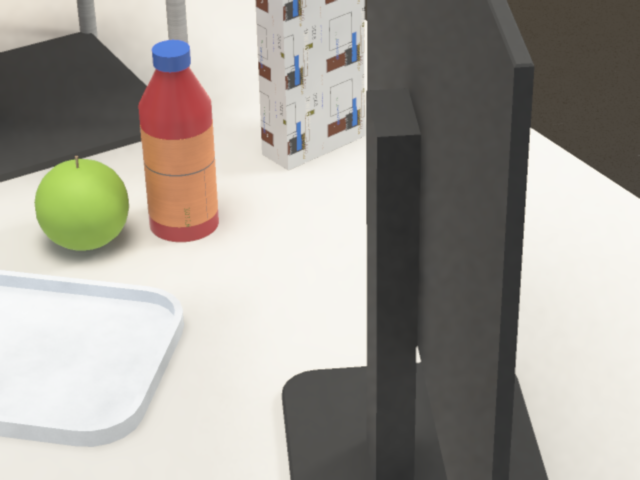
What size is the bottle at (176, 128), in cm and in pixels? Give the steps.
Real size ≈ 16.8 cm
Edge pixels: (170, 40), (184, 241)
Size in pixels = √((184 - 170)² + (241 - 40)²) = 201 px
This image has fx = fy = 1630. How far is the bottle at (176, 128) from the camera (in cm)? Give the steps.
Depth = focal length × real size / size in pixels = 1630 × 16.8 / 201 = 136.2 cm
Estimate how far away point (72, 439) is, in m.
1.12
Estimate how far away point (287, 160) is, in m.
1.42
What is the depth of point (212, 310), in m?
1.26
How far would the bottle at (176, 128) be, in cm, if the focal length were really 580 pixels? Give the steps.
Depth = focal length × real size / size in pixels = 580 × 16.8 / 201 = 48.5 cm
